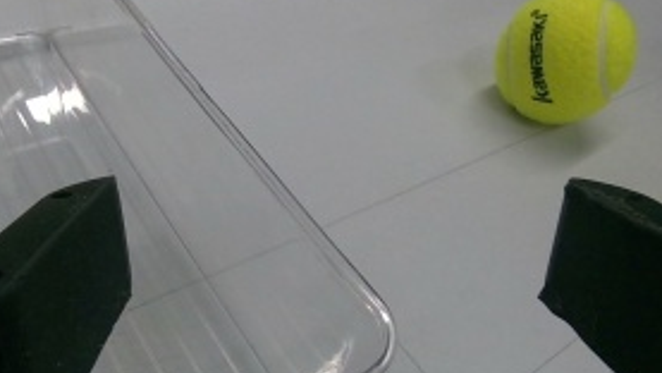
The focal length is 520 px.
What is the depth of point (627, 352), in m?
0.082
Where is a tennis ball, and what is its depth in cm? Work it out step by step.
Location: (567, 41)
Opposite edges: (517, 12), (610, 95)
Apparent size = √((610 - 517)² + (95 - 12)²) = 125 px
True size ≈ 6.1 cm
Distance = focal length · true size / apparent size = 520 · 6.1 / 125 = 25.4 cm
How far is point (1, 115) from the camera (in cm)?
22.3
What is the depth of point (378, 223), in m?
0.218
